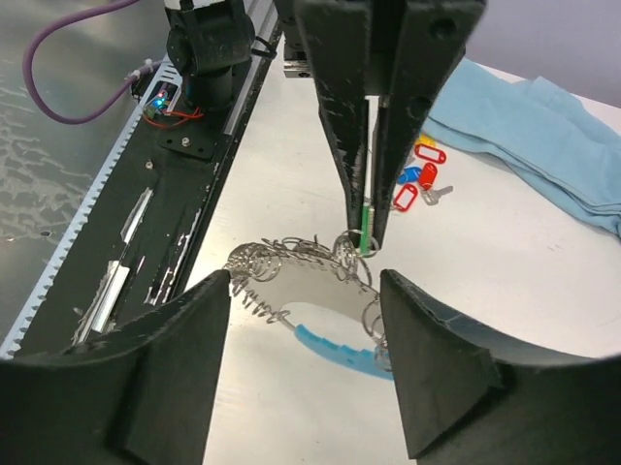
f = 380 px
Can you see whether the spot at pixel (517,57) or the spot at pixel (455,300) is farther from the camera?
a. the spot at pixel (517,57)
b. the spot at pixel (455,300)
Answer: a
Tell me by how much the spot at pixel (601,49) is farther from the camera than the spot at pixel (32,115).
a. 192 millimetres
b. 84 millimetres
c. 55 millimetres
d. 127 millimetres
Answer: a
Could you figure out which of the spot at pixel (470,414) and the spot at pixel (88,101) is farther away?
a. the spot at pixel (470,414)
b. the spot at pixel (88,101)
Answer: b
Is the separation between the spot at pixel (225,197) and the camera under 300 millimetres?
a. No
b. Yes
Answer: a
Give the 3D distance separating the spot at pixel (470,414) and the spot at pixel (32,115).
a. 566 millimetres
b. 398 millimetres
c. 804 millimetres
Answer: a
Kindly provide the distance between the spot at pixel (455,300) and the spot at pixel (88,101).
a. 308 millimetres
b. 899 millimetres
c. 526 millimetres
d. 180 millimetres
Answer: c
